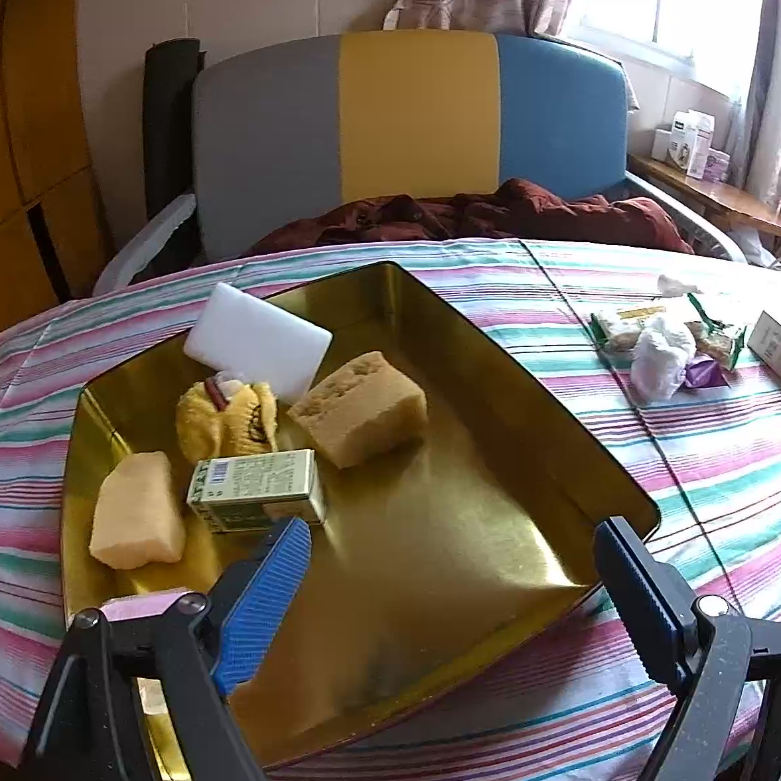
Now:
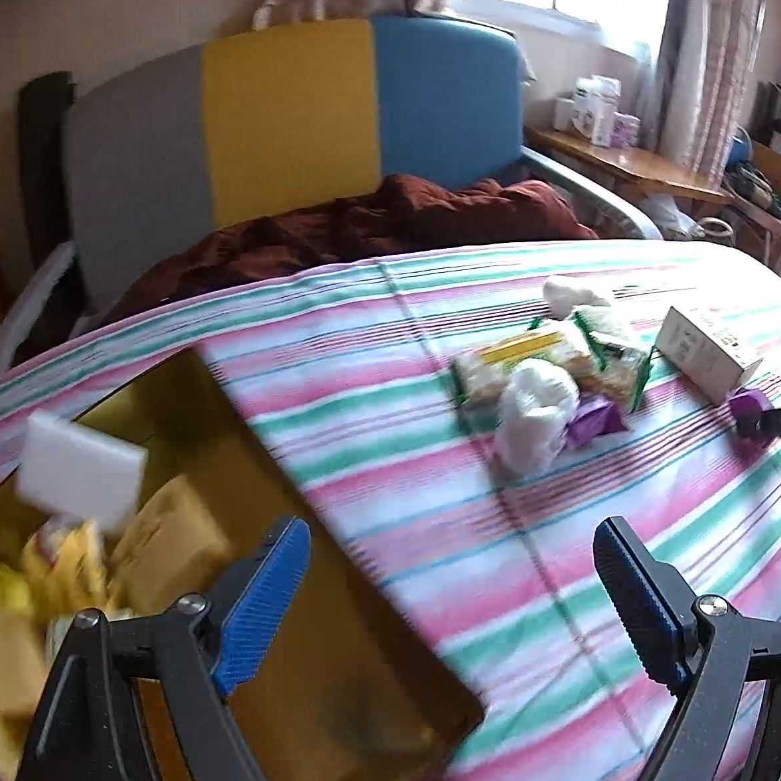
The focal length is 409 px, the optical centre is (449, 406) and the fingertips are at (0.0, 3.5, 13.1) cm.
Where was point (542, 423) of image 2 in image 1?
[670, 357]
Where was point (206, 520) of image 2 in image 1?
[407, 382]
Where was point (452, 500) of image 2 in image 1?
[598, 408]
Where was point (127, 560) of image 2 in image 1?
[306, 415]
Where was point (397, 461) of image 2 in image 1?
[554, 376]
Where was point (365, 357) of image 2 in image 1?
[520, 304]
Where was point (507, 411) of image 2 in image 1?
[643, 348]
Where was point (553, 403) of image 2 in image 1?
[678, 345]
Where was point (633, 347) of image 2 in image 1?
[733, 324]
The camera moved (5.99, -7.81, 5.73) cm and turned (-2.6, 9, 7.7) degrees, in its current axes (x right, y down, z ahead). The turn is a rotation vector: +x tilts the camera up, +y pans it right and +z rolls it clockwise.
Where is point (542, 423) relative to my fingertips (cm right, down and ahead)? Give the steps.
Same point in image 1: (670, 357)
Lens distortion: too large to triangulate
Depth by eye: about 23.3 cm
Right of the camera = (x - centre x) * depth / focal length = (542 - 449) * 23.3 / 409 = 5.3 cm
Down from the camera = (y - centre y) * depth / focal length = (423 - 406) * 23.3 / 409 = 1.0 cm
From the fingertips = (right, down, depth) - fingertips = (5.3, 1.0, 23.3) - (0.0, 3.5, 13.1) = (5.3, -2.5, 10.2) cm
If I closed now, would that point be between the fingertips? no
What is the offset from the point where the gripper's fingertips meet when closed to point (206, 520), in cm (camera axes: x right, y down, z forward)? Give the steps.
Same point in image 1: (407, 382)
Lens distortion: too large to triangulate
Depth by eye: about 17.6 cm
Right of the camera: about -12.5 cm
Down from the camera: about 5.8 cm
From the fingertips = (right, down, depth) - fingertips = (-12.5, 5.8, 17.6) - (0.0, 3.5, 13.1) = (-12.5, 2.3, 4.5) cm
If I closed now, would that point be between the fingertips? no
